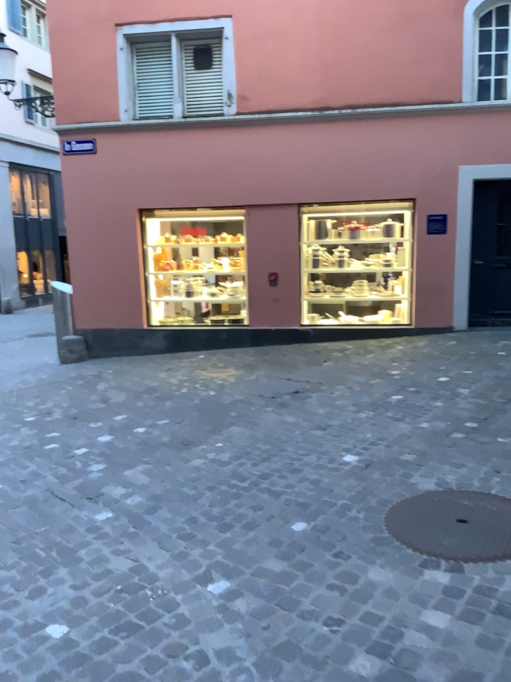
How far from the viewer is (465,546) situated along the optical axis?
2.49 meters

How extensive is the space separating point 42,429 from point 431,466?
3261 millimetres

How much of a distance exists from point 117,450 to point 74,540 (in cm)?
141

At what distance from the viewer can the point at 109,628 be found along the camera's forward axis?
207 cm

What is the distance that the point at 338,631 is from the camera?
199 centimetres

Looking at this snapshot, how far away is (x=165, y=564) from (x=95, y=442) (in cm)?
211

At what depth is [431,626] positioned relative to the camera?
1975 mm

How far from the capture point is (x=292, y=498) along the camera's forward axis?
10.2 ft

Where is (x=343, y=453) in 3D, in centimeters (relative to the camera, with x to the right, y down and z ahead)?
(58, 78, 374)

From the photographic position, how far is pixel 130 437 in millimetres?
4520

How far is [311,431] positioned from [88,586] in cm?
221

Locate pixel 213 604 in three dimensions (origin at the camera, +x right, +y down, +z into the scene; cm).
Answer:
(-16, 104, 220)

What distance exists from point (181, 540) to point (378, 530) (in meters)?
0.93

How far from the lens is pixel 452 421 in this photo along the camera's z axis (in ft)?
13.8

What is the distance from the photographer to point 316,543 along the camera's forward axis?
2.60m

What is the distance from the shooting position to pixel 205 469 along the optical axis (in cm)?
367

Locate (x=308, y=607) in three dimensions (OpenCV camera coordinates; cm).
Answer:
(20, 102, 213)
